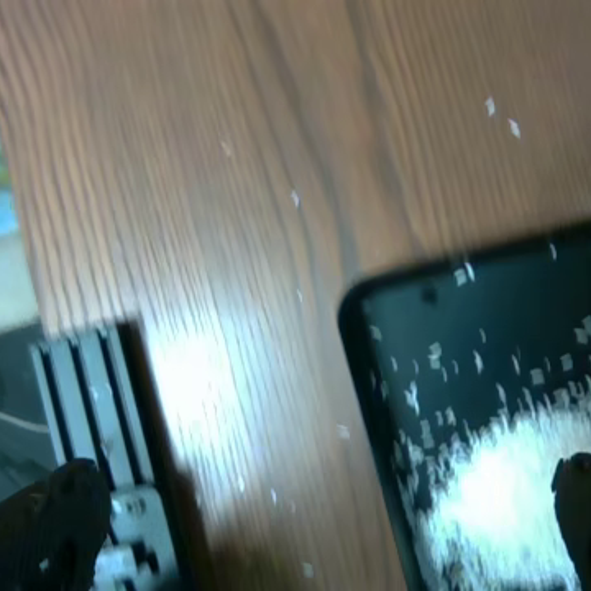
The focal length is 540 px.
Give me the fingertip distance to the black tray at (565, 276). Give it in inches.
11.4
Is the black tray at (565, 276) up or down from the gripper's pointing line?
down
